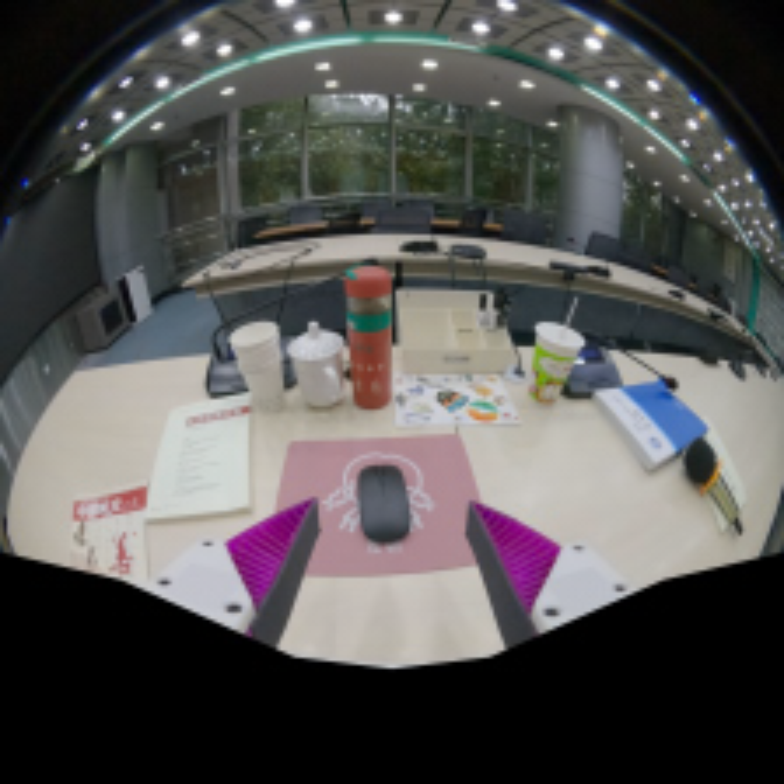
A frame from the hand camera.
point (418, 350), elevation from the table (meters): 0.05
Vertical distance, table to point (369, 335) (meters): 0.14
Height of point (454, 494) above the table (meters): 0.00
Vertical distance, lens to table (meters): 0.33
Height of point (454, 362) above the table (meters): 0.03
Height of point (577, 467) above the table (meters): 0.00
